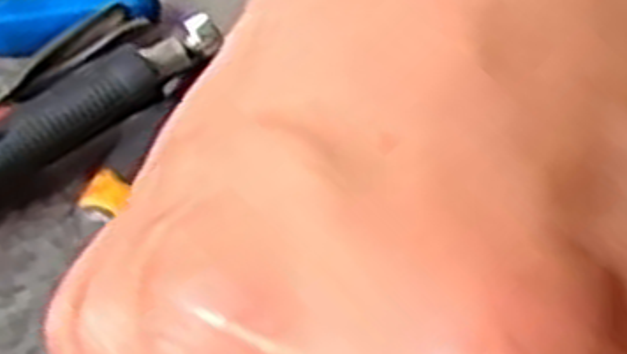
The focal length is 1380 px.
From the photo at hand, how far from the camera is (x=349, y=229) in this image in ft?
0.457

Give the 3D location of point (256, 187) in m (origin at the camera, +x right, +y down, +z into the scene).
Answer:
(-0.006, 0.001, 0.150)

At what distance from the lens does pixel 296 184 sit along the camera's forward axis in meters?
0.147

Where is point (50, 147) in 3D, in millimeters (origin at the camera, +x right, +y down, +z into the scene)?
(-100, -11, 532)

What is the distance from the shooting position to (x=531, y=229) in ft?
0.437

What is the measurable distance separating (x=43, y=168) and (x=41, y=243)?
0.095ft

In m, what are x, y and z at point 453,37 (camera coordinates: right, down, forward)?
(0.016, -0.016, 0.156)

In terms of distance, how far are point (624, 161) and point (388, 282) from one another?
0.099ft

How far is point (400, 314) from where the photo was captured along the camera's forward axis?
13.0cm

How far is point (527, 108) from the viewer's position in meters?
0.147

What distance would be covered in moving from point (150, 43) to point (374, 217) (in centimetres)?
42.9

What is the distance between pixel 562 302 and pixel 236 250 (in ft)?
0.112

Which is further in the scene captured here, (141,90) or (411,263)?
(141,90)

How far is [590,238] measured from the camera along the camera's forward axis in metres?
0.136

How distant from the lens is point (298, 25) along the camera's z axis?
16.8cm

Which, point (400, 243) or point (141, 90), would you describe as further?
point (141, 90)

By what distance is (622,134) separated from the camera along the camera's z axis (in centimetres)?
14.7

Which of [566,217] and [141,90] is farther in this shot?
[141,90]

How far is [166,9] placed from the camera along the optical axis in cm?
61.1

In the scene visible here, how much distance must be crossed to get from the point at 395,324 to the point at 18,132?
41.2cm
